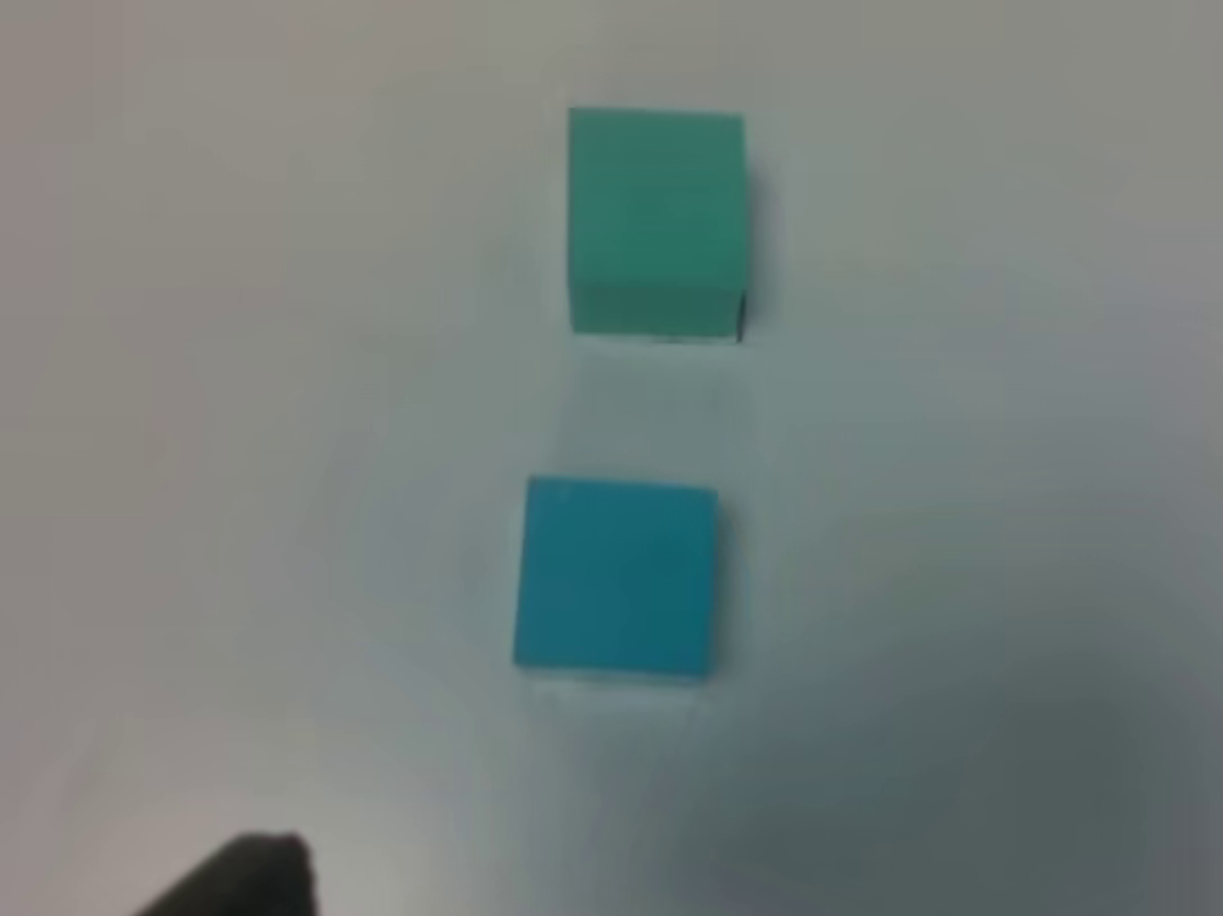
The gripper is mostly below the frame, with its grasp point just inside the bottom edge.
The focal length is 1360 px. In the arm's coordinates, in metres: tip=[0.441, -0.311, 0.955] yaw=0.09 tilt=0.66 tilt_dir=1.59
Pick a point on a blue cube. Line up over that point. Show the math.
Blue cube: at (618, 575)
Going straight down, the gripper lands at: (658, 896)
Error right in the image ≈ -0.011 m
Error up in the image ≈ 0.063 m
Image right, in the arm's axes = (cos(yaw), sin(yaw)) = (cos(0.09), sin(0.09)) = (0.996, 0.090)
Image up, in the arm's axes = (-sin(yaw), cos(yaw)) = (-0.090, 0.996)
Move = error right × image right + error up × image up = -0.011 × (0.996, 0.090) + 0.063 × (-0.090, 0.996) = (-0.017, 0.062) m
New position = tip + move = (0.441, -0.311) + (-0.017, 0.062) = (0.424, -0.249) m
Distance to move = √((-0.017)² + 0.062²) = 0.064 m
Lined up already (within 0.02 m)? 0.064 ≥ 0.02, so no
